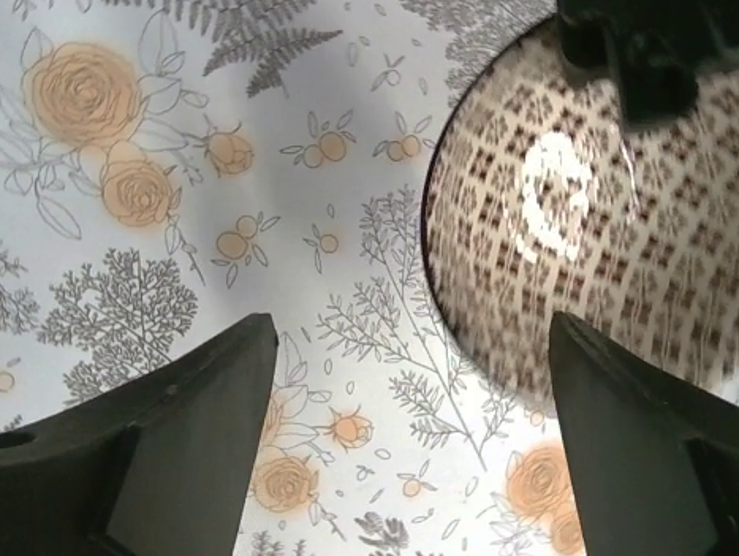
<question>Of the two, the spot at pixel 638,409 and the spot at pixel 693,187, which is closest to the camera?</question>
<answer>spot at pixel 638,409</answer>
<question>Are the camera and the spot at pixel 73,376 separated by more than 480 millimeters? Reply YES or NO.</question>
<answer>NO</answer>
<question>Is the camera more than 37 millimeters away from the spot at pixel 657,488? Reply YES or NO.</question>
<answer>YES</answer>
